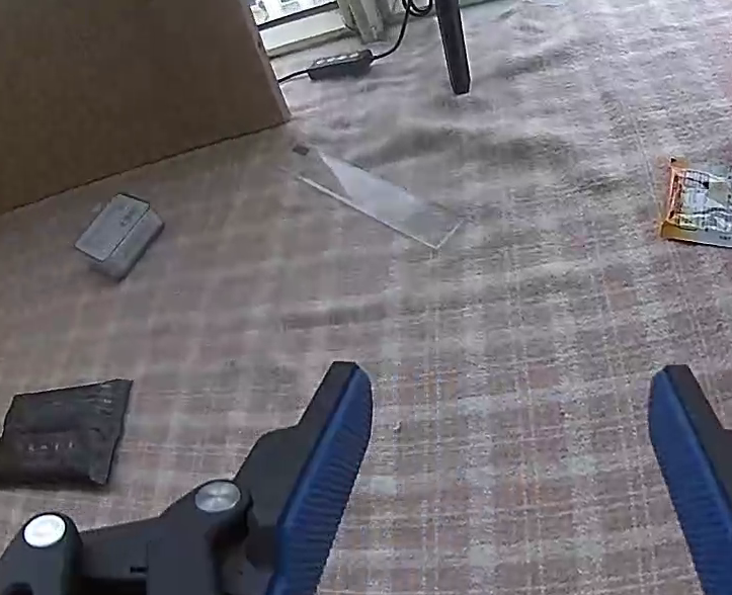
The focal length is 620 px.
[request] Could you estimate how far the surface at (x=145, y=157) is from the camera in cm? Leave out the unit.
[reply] 59.7
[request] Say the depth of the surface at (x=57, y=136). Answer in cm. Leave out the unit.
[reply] 60.0
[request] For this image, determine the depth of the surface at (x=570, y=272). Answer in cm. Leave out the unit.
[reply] 33.5
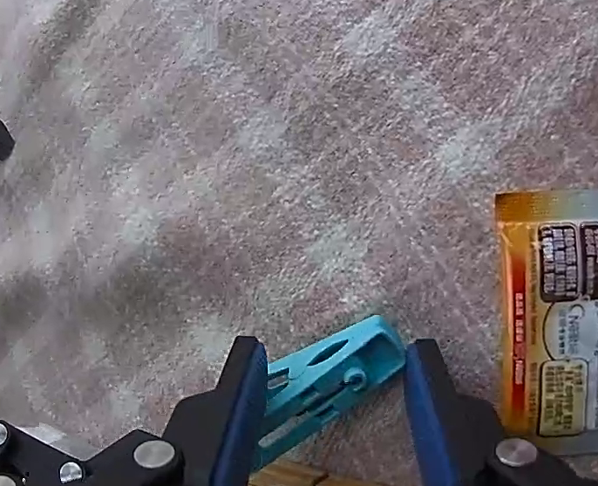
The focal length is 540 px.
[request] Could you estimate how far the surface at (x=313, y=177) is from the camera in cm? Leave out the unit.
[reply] 13.9
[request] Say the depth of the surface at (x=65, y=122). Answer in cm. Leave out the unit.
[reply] 18.4
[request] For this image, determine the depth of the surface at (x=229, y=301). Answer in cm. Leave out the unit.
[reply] 15.1
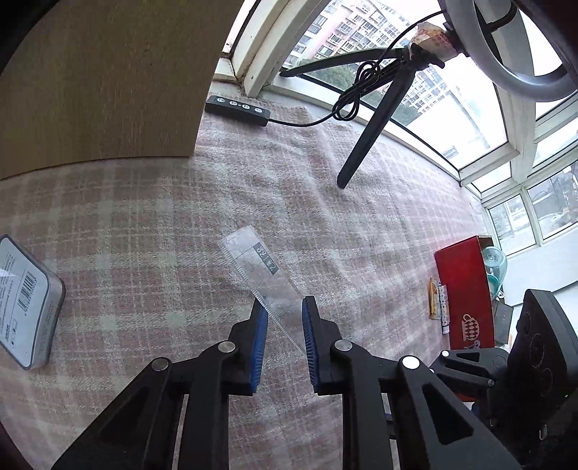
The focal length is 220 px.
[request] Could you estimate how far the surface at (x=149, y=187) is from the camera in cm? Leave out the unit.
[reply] 13.9
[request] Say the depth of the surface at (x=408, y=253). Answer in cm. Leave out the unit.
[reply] 27.4
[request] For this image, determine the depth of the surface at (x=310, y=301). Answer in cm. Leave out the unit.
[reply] 11.4
